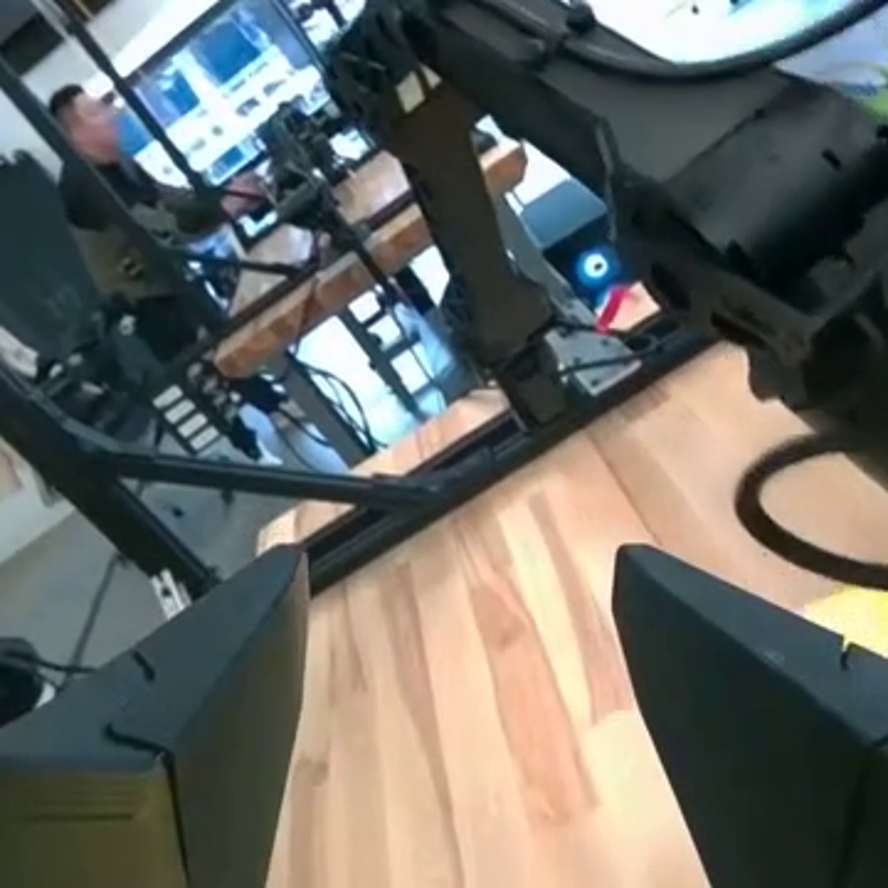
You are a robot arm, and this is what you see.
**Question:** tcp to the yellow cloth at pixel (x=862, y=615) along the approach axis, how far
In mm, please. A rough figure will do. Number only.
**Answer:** 262

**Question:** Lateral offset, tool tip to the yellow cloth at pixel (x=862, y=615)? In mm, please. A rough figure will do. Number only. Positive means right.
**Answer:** 227

